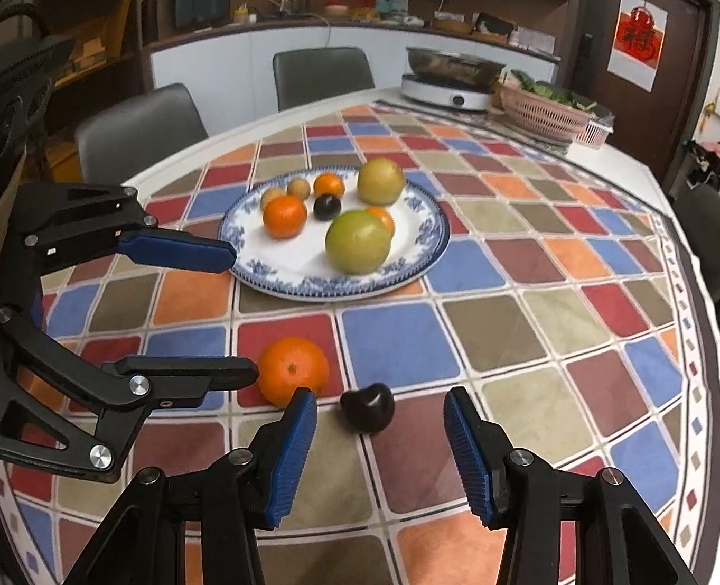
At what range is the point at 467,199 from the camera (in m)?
0.363

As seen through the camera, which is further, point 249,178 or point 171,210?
point 249,178

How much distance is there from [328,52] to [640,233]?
3.200 ft

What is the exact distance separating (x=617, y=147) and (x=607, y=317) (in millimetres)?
2213

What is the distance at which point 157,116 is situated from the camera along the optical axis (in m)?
0.675

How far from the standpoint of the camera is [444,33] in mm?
1434

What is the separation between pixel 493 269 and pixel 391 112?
516 millimetres

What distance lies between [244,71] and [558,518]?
1.325 m

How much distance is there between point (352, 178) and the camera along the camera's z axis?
14.37 inches

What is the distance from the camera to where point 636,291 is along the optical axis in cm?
26.5

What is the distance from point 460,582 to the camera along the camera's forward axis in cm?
11.0

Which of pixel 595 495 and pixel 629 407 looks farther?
pixel 629 407

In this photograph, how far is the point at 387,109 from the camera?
653 millimetres

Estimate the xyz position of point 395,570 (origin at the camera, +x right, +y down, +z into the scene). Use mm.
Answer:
(15, 138, 117)

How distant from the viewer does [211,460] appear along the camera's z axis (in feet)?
0.512

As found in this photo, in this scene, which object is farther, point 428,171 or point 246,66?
point 246,66

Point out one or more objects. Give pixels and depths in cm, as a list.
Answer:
- plum (367, 407): 16.2 cm
- plate (428, 260): 25.6 cm

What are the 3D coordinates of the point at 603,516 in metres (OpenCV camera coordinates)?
(0.058, 0.053, 0.047)
